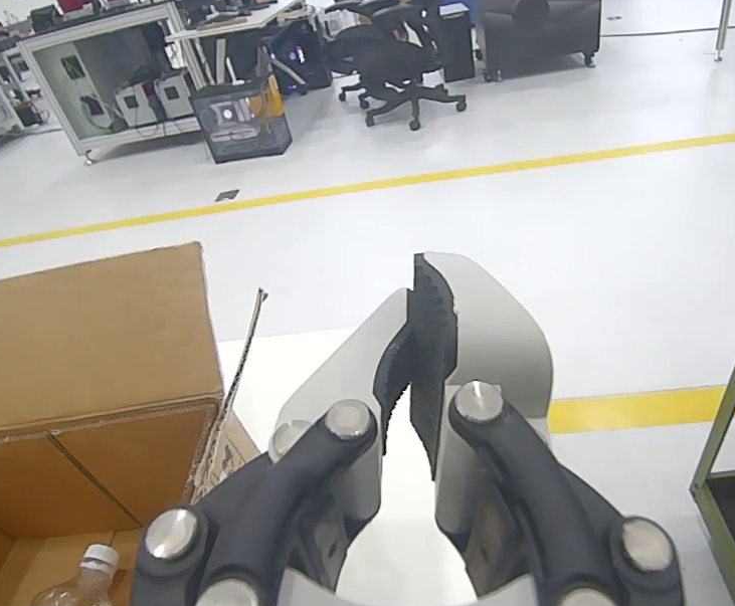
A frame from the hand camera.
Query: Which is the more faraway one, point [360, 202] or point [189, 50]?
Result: point [189, 50]
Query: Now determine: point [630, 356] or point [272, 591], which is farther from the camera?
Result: point [630, 356]
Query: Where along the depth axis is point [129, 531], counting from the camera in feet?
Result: 1.6 feet
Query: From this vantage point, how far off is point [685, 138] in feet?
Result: 6.7 feet
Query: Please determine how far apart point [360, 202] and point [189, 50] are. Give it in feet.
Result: 5.3 feet
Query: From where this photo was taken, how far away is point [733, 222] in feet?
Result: 5.0 feet
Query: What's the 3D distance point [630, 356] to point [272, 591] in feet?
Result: 4.5 feet
